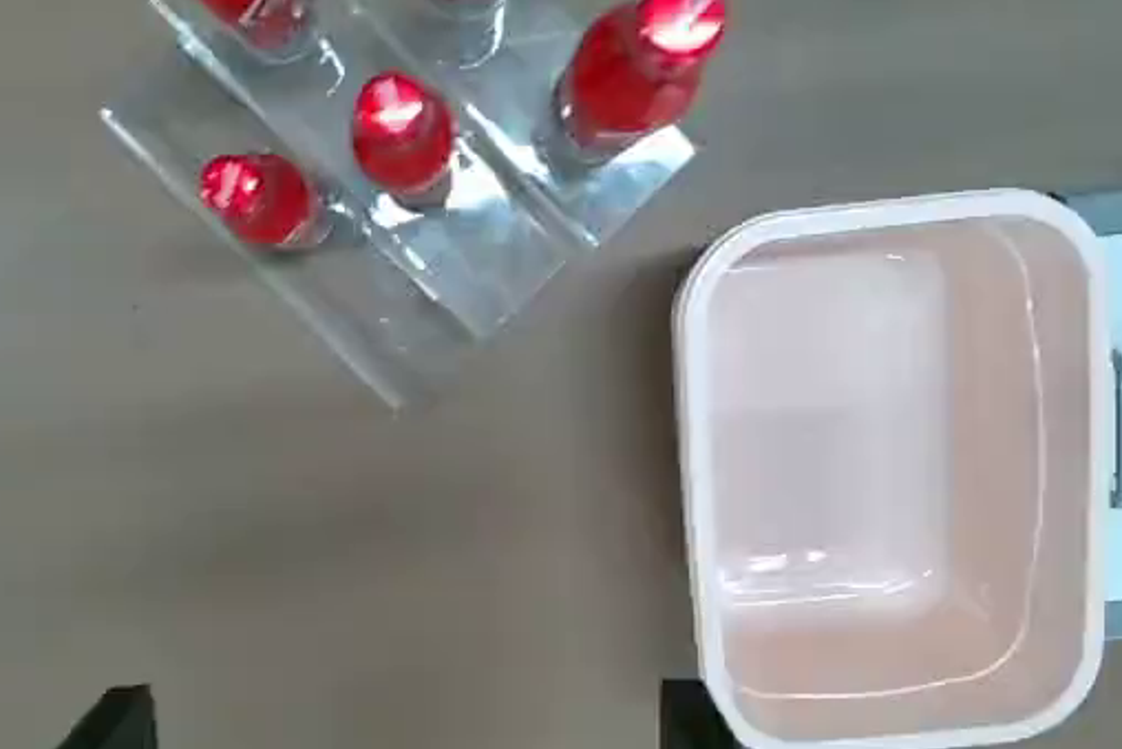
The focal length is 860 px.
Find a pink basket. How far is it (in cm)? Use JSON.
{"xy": [888, 487], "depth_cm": 63.6}
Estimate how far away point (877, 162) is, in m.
0.598
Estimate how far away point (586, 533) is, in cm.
64.6
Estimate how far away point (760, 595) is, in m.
0.651
